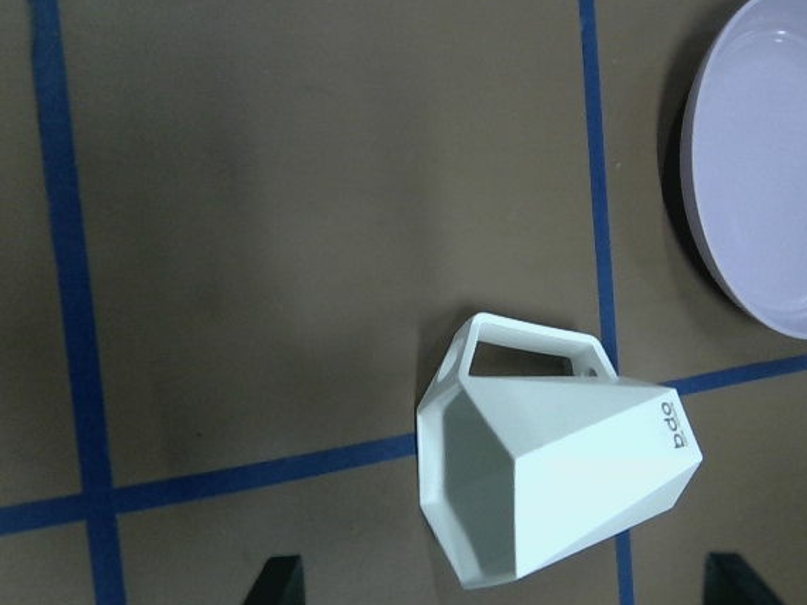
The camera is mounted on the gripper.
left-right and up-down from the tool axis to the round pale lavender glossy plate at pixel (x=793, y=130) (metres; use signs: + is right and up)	(+0.191, +0.151)
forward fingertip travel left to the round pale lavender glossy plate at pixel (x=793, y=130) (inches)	9.8
